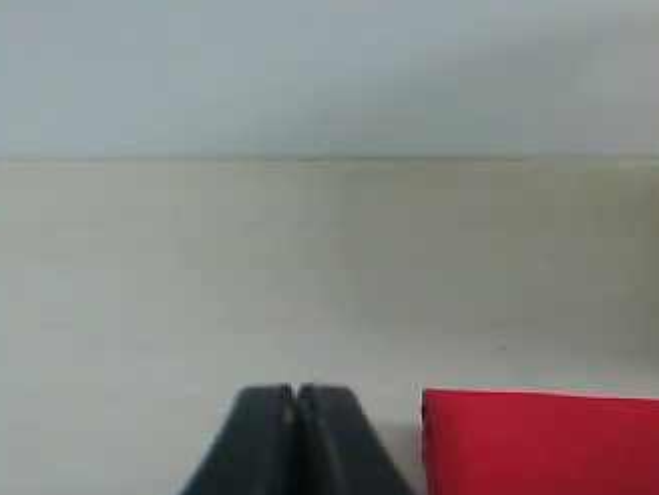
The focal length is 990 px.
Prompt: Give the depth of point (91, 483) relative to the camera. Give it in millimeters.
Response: About 413 mm.

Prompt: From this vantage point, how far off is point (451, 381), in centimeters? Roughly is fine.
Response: About 47 cm.

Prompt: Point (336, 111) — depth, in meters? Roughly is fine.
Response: About 0.68 m.

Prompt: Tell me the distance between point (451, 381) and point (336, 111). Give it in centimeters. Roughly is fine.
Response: About 27 cm.

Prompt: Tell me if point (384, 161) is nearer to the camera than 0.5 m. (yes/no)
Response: No.

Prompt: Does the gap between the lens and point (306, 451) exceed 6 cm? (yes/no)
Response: Yes.

